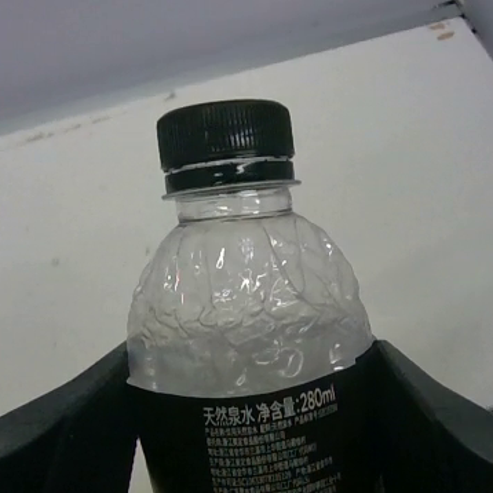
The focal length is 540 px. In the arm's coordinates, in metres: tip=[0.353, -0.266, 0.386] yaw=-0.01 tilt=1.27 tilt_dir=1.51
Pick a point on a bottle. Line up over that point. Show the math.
Bottle: pixel (247, 314)
Going straight down, the gripper lands at: (255, 376)
Error right in the image: about -0.008 m
Error up in the image: about 0.001 m
Image right, in the arm's axes = (cos(yaw), sin(yaw)) = (cos(-0.01), sin(-0.01)) = (1.000, -0.010)
Image up, in the arm's axes = (-sin(yaw), cos(yaw)) = (0.010, 1.000)
Move = error right * image right + error up * image up = -0.008 * (1.000, -0.010) + 0.001 * (0.010, 1.000) = (-0.008, 0.001) m
New position = tip + move = (0.353, -0.266) + (-0.008, 0.001) = (0.345, -0.265) m
Distance to move = sqrt((-0.008)^2 + 0.001^2) = 0.008 m
Lined up before the move (within 0.02 m)? 0.008 < 0.02, so yes
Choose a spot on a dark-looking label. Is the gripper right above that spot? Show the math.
Dark-looking label: pixel (266, 479)
Going straight down, the gripper lands at: (255, 376)
Error right in the image: about -0.002 m
Error up in the image: about -0.030 m
Image right, in the arm's axes = (cos(yaw), sin(yaw)) = (cos(-0.01), sin(-0.01)) = (1.000, -0.010)
Image up, in the arm's axes = (-sin(yaw), cos(yaw)) = (0.010, 1.000)
Move = error right * image right + error up * image up = -0.002 * (1.000, -0.010) + (-0.030) * (0.010, 1.000) = (-0.002, -0.030) m
New position = tip + move = (0.353, -0.266) + (-0.002, -0.030) = (0.351, -0.296) m
Distance to move = sqrt((-0.002)^2 + (-0.030)^2) = 0.030 m
Lined up (within 0.02 m)? 0.030 >= 0.02, so no
